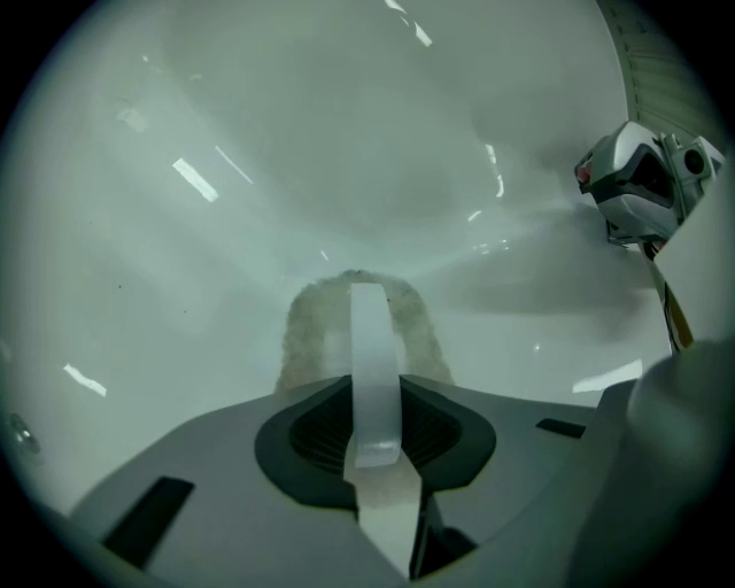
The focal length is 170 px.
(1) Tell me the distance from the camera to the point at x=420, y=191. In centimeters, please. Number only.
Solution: 13.7
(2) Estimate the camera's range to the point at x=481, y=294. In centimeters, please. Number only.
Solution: 16.7
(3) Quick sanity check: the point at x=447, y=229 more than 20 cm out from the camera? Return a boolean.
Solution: false
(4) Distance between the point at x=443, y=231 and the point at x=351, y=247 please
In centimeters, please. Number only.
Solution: 8.8
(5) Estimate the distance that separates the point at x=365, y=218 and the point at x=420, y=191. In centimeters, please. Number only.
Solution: 5.5
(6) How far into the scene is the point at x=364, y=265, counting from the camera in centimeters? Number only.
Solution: 16.3
